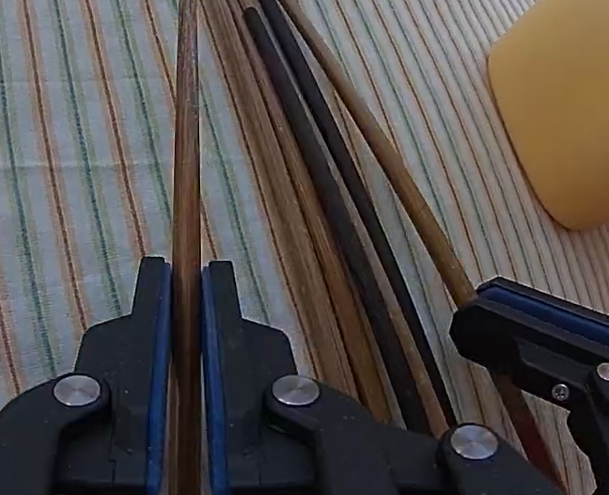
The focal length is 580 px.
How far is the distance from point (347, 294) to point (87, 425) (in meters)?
0.097

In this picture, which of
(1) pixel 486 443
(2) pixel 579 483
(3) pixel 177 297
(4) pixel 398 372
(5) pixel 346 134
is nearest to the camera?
(1) pixel 486 443

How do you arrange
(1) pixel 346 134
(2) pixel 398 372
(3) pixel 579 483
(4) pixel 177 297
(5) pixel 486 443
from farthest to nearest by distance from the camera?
(3) pixel 579 483
(1) pixel 346 134
(2) pixel 398 372
(4) pixel 177 297
(5) pixel 486 443

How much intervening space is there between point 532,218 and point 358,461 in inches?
6.85

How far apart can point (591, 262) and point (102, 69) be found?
214 millimetres

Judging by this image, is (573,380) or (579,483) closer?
(573,380)

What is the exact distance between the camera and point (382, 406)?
0.160 meters

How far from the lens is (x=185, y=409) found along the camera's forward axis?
0.376ft

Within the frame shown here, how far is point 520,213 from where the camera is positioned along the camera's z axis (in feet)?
0.716

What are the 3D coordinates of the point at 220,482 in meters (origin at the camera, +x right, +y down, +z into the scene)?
(-0.010, 0.032, 0.074)

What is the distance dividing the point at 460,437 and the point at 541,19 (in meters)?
0.179

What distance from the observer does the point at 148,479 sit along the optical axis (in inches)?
2.86

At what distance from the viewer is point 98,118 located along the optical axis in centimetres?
14.1

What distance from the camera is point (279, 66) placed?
17.0 cm

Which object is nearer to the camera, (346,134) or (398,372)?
(398,372)

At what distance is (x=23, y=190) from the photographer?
127 millimetres

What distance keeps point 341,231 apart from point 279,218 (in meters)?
0.018

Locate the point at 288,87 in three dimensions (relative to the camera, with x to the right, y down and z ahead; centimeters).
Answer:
(-0.4, -4.7, 16.9)

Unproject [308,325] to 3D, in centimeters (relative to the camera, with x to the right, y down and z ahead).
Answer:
(0.2, 2.1, 15.7)

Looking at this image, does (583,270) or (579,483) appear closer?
(579,483)

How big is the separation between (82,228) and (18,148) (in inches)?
1.01

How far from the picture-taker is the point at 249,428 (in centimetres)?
8.1

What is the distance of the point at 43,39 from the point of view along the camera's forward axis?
138 mm
